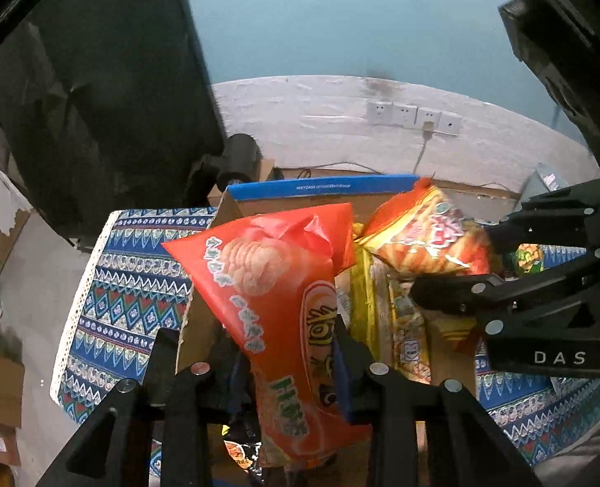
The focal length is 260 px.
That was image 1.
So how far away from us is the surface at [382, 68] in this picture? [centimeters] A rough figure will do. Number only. 60
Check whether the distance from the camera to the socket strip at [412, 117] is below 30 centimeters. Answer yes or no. no
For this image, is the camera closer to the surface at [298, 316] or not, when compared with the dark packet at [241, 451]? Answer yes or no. yes
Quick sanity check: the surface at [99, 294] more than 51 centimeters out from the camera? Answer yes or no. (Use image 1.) no
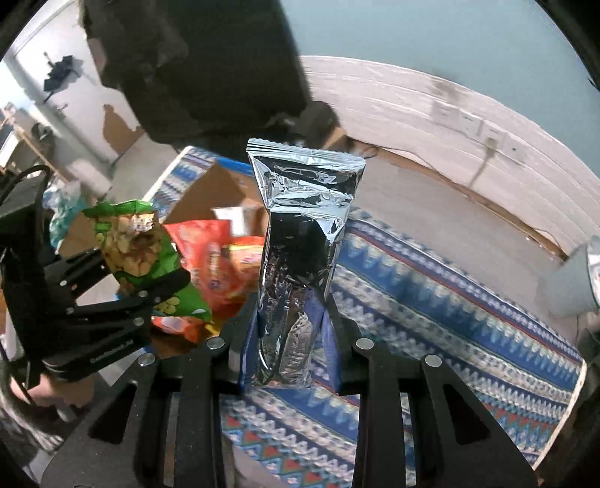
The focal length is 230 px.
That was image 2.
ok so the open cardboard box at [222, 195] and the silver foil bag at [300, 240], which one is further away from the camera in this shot open cardboard box
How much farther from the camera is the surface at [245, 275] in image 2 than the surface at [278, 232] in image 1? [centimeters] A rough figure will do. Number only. 17
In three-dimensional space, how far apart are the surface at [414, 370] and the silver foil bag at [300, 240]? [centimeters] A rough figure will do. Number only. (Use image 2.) 7
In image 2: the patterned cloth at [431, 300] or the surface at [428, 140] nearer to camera patterned cloth at [431, 300]
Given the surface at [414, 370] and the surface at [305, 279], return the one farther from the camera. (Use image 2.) surface at [305, 279]
